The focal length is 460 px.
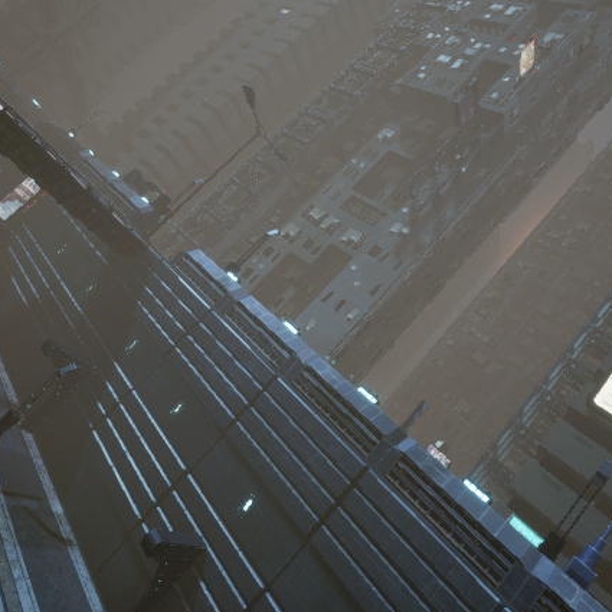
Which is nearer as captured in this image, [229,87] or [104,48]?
[229,87]

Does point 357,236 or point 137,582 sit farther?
point 357,236

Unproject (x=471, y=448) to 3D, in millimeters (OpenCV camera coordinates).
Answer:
(18219, 15400, 54274)

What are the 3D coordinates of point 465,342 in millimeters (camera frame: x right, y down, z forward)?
(20368, 4226, 61109)

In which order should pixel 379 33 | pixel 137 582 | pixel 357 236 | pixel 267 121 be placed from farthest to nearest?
pixel 267 121 > pixel 379 33 > pixel 357 236 > pixel 137 582

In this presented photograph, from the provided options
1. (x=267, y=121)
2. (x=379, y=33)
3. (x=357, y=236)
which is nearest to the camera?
(x=357, y=236)

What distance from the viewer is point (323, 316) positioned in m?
40.4

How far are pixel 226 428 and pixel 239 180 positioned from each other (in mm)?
34773

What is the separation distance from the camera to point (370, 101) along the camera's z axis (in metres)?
49.9

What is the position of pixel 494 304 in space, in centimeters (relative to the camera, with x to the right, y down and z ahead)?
(2462, -57, 6209)

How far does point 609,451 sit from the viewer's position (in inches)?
1132

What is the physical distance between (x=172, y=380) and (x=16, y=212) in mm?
24327

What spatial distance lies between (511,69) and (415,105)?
959 centimetres

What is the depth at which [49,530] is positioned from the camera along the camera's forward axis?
70.7 feet

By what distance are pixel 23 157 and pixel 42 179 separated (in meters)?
1.65

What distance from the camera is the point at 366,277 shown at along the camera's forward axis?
40.8 m

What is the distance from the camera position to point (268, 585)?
767 inches

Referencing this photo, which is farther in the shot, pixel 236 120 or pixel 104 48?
pixel 104 48

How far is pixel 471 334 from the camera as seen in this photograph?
61.5 meters

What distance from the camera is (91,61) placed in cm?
7209

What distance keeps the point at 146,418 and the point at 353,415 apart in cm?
1078

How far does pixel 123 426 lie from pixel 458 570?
656 inches

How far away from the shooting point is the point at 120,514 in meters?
22.4
